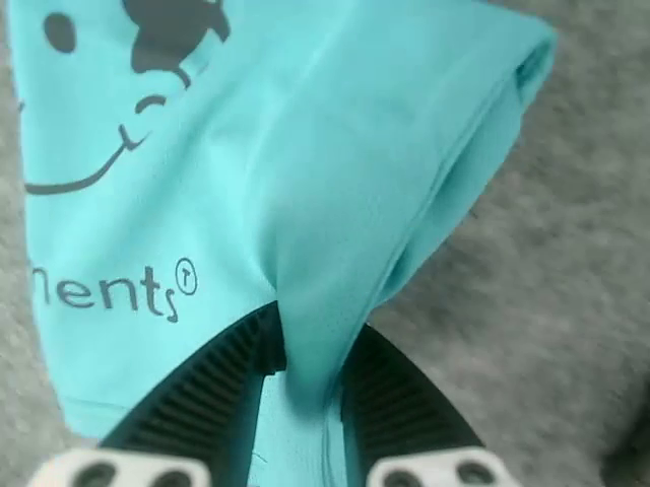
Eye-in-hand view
**For the spot at pixel [634, 148] and the spot at pixel [485, 473], whose distance to the camera is larger? Tell me briefly.**
The spot at pixel [634, 148], by depth.

**Tell me the distance from the camera to the spot at pixel [80, 99]. Tell me briefly.**
I'd estimate 14.9 cm.

**From the camera, how far is the spot at pixel [520, 239]? Tell me briefly.**
17.3 cm.

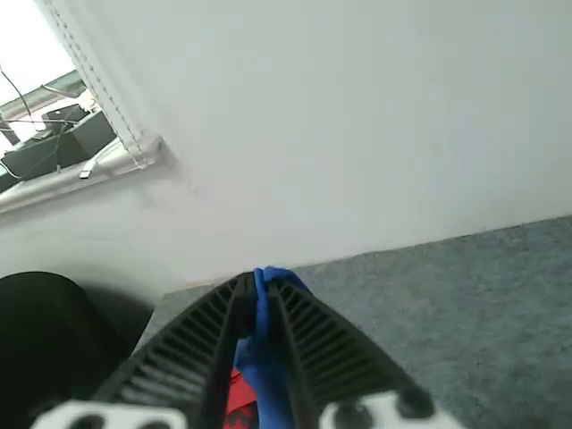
**For the spot at pixel [523, 86] and the spot at pixel [140, 183], whose distance to the camera is larger? Tell me briefly.**
The spot at pixel [140, 183], by depth.

**Tell me the distance from the camera to the spot at pixel [51, 19]. Tell me briefly.**
I'd estimate 47.7 cm.

**From the camera, how far is the spot at pixel [453, 154]? Tell me briefly.**
51.0 cm.

